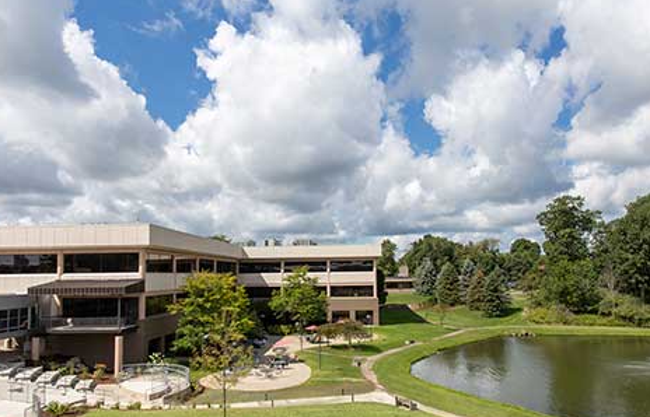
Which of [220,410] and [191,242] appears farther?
[191,242]

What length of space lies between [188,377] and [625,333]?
2004 inches

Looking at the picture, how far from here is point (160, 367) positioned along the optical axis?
92.7 ft

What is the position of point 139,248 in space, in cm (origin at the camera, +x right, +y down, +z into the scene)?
(-1258, 285, 3246)

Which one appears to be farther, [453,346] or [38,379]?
[453,346]

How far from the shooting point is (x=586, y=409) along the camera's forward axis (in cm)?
2433

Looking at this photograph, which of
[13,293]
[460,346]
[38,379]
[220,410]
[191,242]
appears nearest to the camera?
[220,410]

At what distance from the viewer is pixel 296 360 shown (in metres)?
34.6

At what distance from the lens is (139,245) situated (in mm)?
31966

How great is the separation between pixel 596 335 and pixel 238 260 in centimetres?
4230

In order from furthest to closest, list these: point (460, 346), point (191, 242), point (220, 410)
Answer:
point (460, 346), point (191, 242), point (220, 410)

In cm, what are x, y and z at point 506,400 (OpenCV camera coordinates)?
(1057, 1127, 2632)

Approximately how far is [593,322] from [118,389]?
56.3 meters

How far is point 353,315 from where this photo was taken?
177ft

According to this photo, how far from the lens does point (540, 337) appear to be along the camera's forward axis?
52342 mm

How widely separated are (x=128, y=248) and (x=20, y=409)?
13.0m

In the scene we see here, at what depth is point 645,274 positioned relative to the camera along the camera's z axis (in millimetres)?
63122

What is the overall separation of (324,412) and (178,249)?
809 inches

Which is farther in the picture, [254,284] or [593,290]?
[593,290]

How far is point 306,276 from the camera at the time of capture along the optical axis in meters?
47.7

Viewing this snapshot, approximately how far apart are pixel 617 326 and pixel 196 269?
51.3 metres

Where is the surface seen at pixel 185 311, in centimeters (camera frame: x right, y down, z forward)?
(-944, 710, 3194)

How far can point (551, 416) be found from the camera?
23.0 meters
